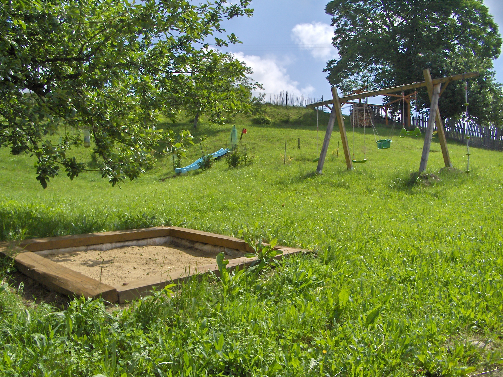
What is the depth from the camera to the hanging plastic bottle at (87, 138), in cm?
689.1
